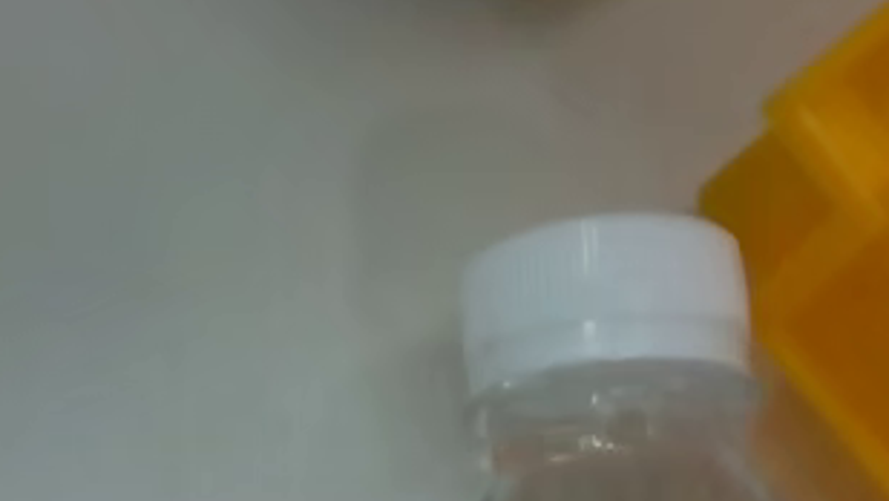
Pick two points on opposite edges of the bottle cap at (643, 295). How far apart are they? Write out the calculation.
Actual size: about 3.0 cm
Edges: (466, 311), (744, 286)
Size in the image = sqrt((744 - 466)^2 + (311 - 286)^2) = 279 px
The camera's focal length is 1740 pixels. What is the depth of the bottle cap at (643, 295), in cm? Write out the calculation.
Depth = focal length * actual size / size in the image = 1740 * 3.0 / 279 = 18.7 cm
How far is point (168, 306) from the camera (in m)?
0.220
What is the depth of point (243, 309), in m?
0.222
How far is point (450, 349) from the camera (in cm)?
22.5
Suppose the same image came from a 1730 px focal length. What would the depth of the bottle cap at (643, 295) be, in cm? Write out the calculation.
Depth = focal length * actual size / size in the image = 1730 * 3.0 / 279 = 18.6 cm
